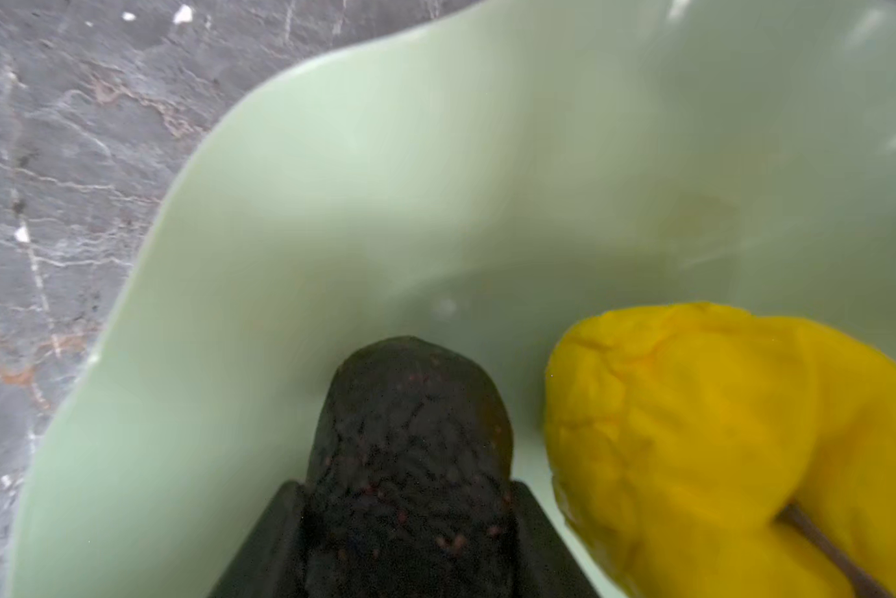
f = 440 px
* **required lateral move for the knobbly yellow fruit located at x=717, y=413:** right
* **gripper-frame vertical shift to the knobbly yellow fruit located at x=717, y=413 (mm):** up 28
